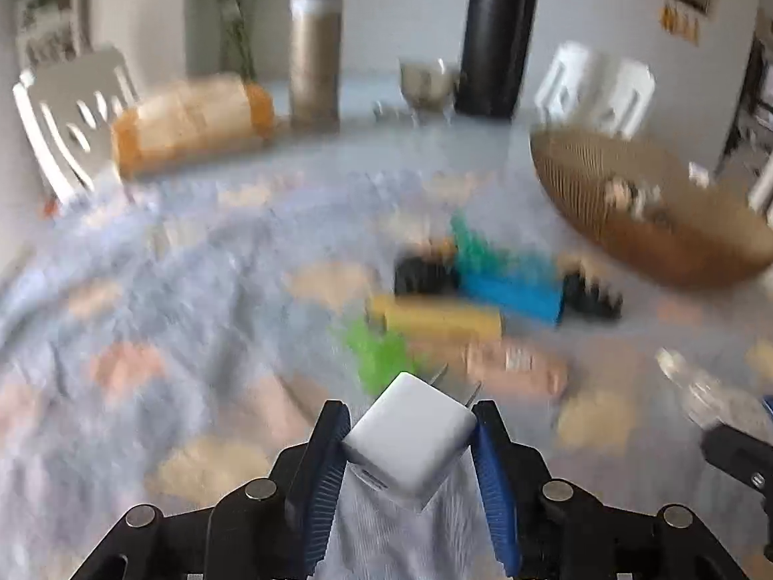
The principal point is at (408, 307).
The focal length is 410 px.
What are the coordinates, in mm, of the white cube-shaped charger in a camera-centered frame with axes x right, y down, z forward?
[2, 32, 99]
